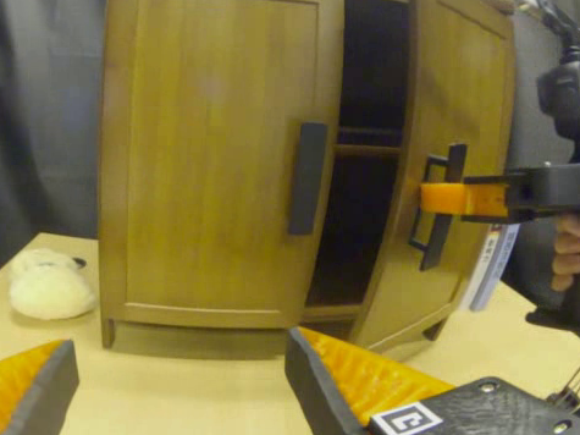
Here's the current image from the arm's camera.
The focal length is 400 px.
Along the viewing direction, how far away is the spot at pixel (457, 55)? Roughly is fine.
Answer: The depth is 401 millimetres.
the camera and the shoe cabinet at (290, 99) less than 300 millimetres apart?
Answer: No.
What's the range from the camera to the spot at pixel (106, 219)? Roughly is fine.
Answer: 471 millimetres from the camera.
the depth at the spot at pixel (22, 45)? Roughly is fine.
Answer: That's 882 millimetres.
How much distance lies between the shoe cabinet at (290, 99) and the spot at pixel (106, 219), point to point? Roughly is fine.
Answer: Estimated: 294 millimetres.
